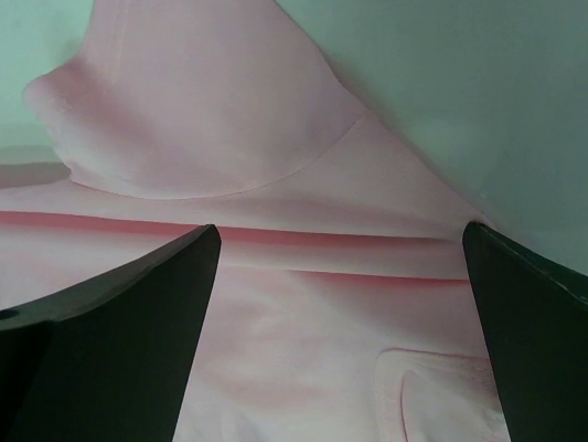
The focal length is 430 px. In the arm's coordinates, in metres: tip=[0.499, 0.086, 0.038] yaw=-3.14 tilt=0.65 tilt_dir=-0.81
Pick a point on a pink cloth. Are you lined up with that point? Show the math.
Pink cloth: at (196, 111)
Going straight down, the gripper lands at: (371, 206)
Error right in the picture ≈ -0.084 m
Error up in the picture ≈ 0.029 m
Picture right, in the arm's axes = (cos(yaw), sin(yaw)) = (cos(-3.14), sin(-3.14)) = (-1.000, -0.002)
Picture up, in the arm's axes = (-sin(yaw), cos(yaw)) = (0.002, -1.000)
Move = error right × picture right + error up × picture up = -0.084 × (-1.000, -0.002) + 0.029 × (0.002, -1.000) = (0.084, -0.029) m
Goal = tip + move = (0.499, 0.086) + (0.084, -0.029) = (0.583, 0.057) m
Length of the move = √(0.084² + (-0.029)²) = 0.089 m
Lined up (within 0.02 m)? 0.089 ≥ 0.02, so no
